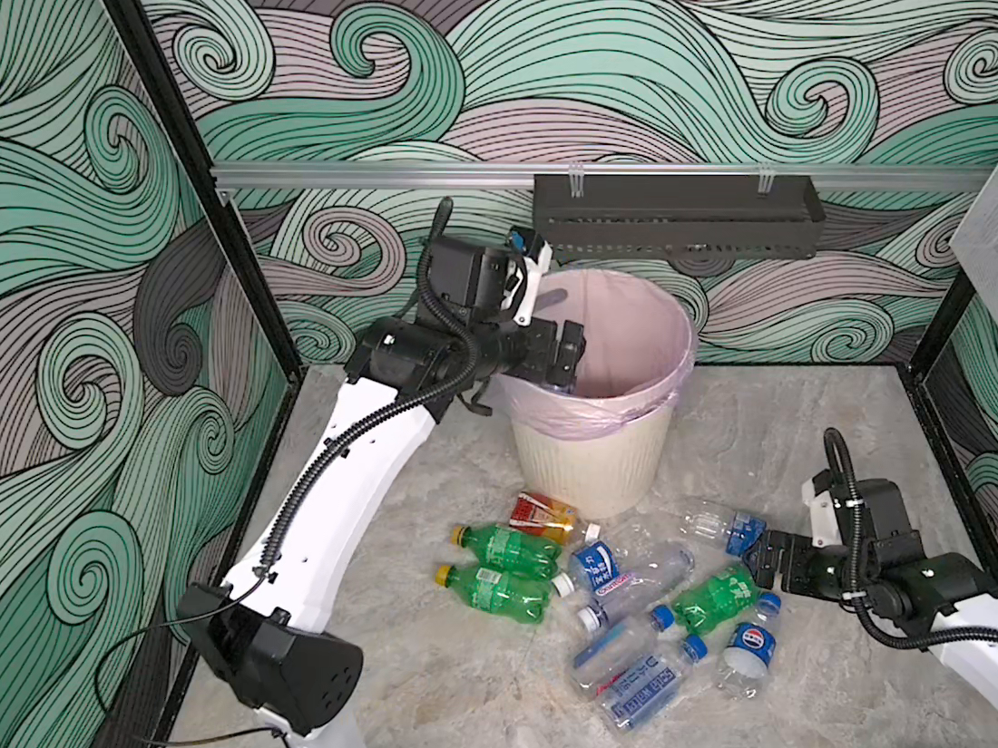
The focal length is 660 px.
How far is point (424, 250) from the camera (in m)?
0.547
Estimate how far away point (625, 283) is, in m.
0.950
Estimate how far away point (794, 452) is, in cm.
110.9
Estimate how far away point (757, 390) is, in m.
1.207
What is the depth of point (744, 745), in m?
0.815
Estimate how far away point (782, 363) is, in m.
1.260
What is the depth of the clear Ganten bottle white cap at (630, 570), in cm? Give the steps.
Actual size ≈ 17.9 cm
Opposite edges: (568, 570), (693, 570)
Size in pixels = 693 − 568 = 125 px
Distance from the camera = focal length × actual size ÷ size in pixels = 660 × 17.9 ÷ 125 = 94.5 cm
